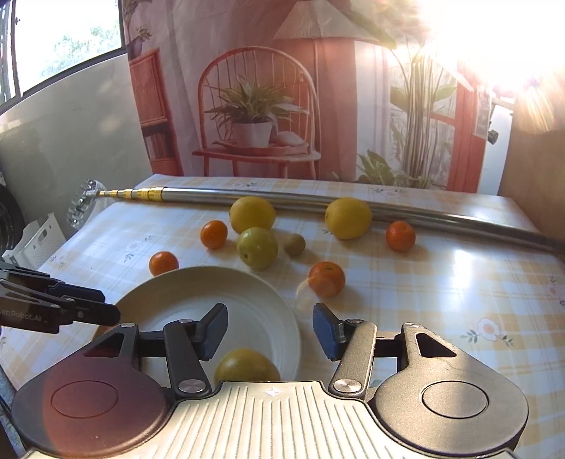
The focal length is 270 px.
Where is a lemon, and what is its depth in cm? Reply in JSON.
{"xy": [348, 217], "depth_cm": 31.4}
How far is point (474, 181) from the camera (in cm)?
57.5
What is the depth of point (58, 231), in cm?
97.8
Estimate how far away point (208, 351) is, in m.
0.09
